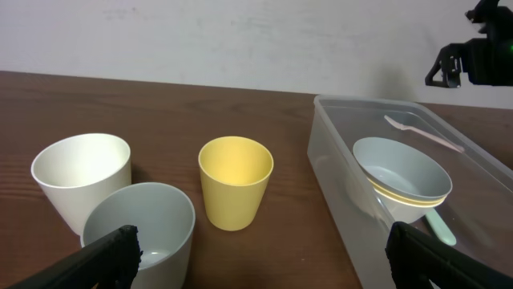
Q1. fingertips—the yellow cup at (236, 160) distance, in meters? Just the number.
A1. 0.208

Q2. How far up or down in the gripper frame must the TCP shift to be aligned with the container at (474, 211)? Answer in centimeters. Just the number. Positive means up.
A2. -13.5

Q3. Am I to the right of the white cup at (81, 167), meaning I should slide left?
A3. Yes

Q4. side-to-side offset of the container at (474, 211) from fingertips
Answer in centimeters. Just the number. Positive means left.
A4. -26.0

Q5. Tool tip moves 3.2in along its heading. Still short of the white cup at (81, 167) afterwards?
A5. Yes

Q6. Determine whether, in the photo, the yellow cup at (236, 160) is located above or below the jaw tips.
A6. Above

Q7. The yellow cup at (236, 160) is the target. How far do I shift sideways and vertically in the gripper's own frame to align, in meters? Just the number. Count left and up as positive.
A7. (0.026, -0.077)

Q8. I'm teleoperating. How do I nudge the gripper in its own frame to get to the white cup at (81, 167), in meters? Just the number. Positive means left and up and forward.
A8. (0.182, -0.065, 0.157)

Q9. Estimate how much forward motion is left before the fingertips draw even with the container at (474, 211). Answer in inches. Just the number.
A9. 6.8

